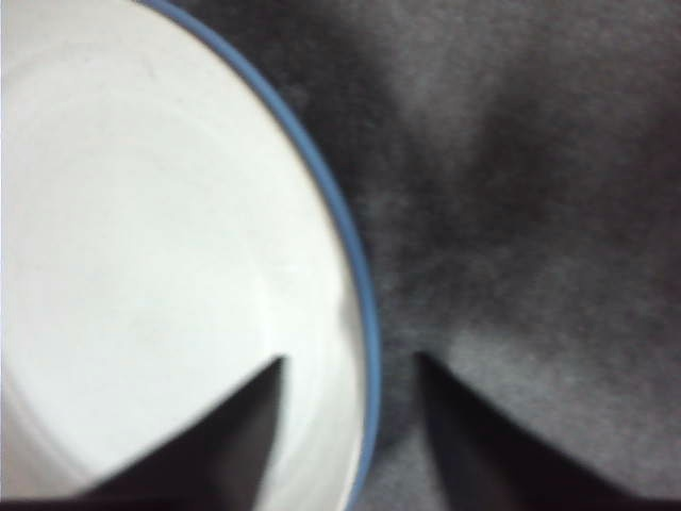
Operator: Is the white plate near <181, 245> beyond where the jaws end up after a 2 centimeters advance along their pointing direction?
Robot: yes
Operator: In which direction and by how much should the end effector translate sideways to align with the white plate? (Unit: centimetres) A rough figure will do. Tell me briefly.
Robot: It comes to 5 centimeters left.
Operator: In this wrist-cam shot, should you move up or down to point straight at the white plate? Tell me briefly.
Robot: Go up.
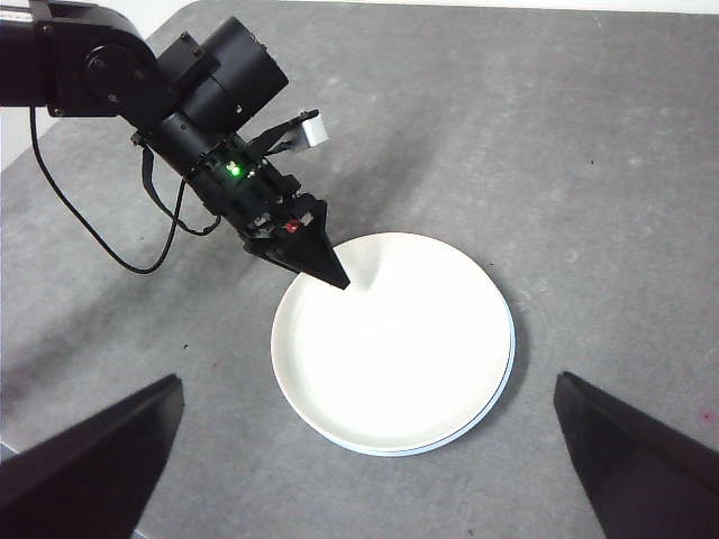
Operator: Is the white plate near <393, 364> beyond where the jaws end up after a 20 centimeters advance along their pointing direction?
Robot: yes
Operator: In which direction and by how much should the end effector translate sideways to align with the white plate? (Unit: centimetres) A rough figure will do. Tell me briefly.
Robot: It comes to 2 centimeters right.
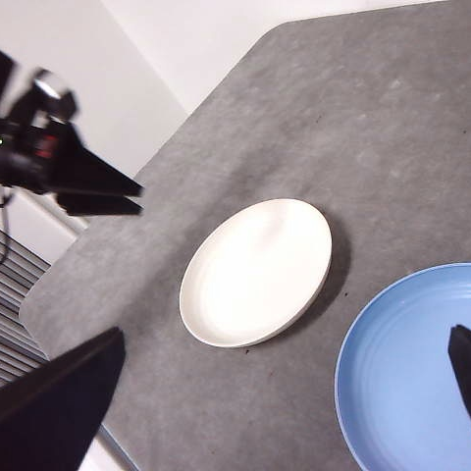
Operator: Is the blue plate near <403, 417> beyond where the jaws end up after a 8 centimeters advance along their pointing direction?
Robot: yes
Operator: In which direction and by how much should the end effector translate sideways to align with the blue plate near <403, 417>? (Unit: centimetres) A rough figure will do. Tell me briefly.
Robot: It comes to 9 centimeters right.
